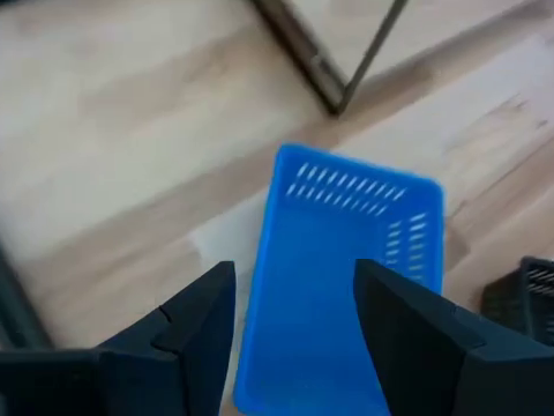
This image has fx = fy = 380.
<question>Say the depth of point <547, 242>. Answer in mm.</question>
<answer>331</answer>
<question>hey which is further back, point <55, 113> or point <503, 114></question>
<answer>point <503, 114></answer>
<question>Let me know the depth of point <193, 320>. Answer in mm.</question>
<answer>68</answer>
<question>Please identify which of point <256, 328> and point <271, 119> is nearest the camera.</question>
<answer>point <256, 328></answer>
<question>Compute the depth of point <306, 28> in camera coordinates. Answer in mm.</question>
<answer>286</answer>
<question>How far are point <271, 119> and point <306, 28> from each other, in mm?</question>
<answer>73</answer>
